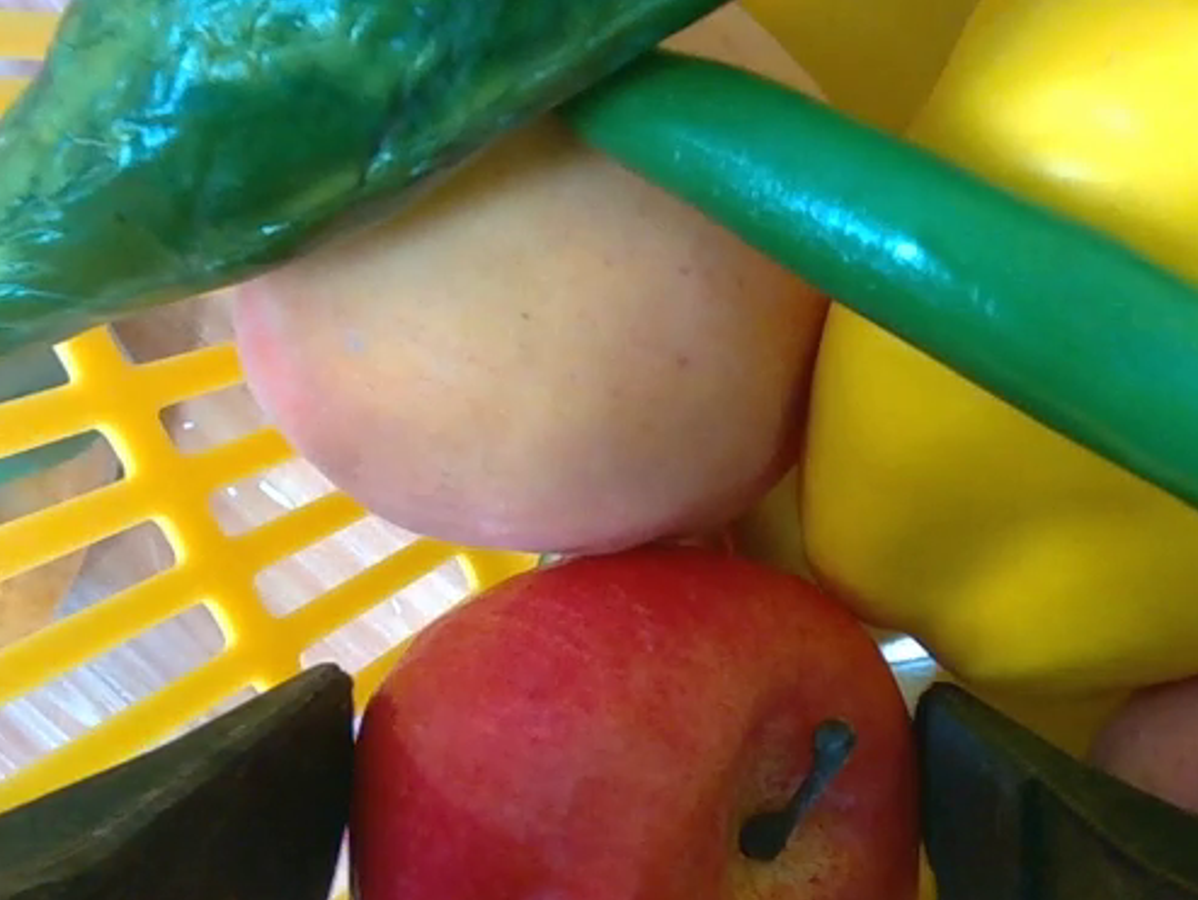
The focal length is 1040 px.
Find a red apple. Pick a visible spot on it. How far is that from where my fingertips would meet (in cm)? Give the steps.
Where the fingertips would meet: pixel (631, 695), depth: about 14.9 cm
Red apple: pixel (602, 845), depth: about 10.7 cm
Ahead = object depth - fingertip depth = 10.7 - 14.9 = -4.2 cm
Right of the fingertips: about -0.1 cm
Down from the fingertips: about 1.1 cm
Total distance = sqrt(ahead^2 + right^2 + down^2) = sqrt((-4.2)^2 + (-0.1)^2 + 1.1^2) = 4.3 cm
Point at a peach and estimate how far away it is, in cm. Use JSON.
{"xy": [529, 355], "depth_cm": 9.9}
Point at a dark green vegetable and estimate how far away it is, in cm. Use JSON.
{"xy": [214, 139], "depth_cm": 7.5}
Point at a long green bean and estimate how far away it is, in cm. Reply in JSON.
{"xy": [1157, 396], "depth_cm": 7.2}
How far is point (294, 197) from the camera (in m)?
0.079
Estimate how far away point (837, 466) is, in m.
0.112
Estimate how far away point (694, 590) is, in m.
0.120
